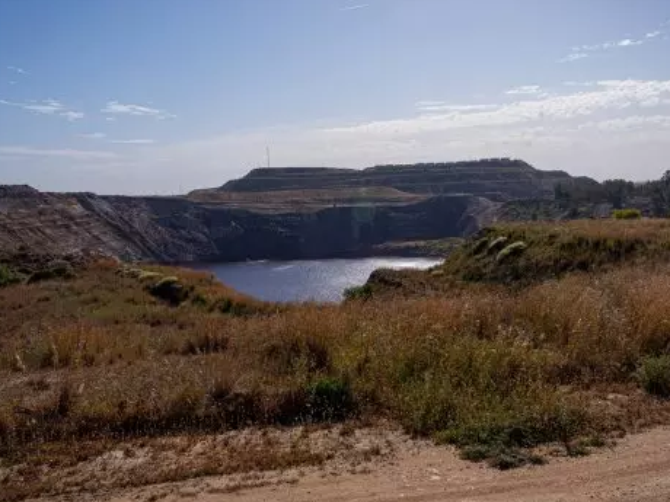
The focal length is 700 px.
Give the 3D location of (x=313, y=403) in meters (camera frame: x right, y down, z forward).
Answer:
(-0.21, 1.51, 6.87)

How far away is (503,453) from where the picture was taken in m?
5.54

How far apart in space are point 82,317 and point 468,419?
17.5 metres

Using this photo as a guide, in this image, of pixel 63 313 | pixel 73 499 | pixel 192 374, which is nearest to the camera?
pixel 73 499

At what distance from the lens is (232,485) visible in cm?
514

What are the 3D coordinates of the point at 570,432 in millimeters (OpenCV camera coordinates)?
(2022, 1567, 5928)

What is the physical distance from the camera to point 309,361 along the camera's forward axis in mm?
8059

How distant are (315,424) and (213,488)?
1.59m

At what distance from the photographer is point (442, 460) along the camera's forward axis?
18.2 feet

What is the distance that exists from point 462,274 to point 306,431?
26.7m

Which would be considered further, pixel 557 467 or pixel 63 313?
pixel 63 313

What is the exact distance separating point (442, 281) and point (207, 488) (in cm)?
2611

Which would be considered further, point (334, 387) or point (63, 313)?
point (63, 313)

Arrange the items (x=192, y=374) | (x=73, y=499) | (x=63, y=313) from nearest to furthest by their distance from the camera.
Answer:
(x=73, y=499)
(x=192, y=374)
(x=63, y=313)

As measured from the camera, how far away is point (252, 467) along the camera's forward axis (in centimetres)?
546

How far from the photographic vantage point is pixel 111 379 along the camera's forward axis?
7.87m

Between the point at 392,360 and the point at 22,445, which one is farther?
the point at 392,360

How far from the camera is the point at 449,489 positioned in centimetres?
496

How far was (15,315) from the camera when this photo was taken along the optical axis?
81.9ft

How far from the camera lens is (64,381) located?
24.6 ft

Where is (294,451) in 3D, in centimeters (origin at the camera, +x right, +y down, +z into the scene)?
(-33, 166, 573)

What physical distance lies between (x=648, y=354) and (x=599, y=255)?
17.5 metres

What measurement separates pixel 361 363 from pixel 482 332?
80.1 inches
